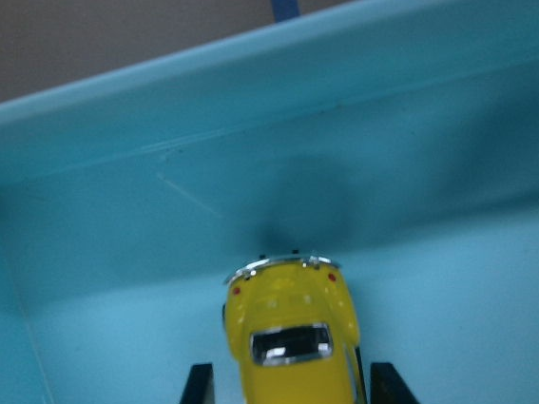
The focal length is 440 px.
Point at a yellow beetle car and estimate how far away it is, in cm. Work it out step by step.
Location: (289, 317)
Edges: (240, 367), (358, 351)
Size in pixels = √((358 − 240)² + (367 − 351)²) = 119 px
Actual size ≈ 3.8 cm
Depth = focal length × actual size ÷ size in pixels = 440 × 3.8 ÷ 119 = 14.1 cm
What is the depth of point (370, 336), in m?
0.192
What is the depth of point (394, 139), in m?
0.172
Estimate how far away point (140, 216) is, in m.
0.198
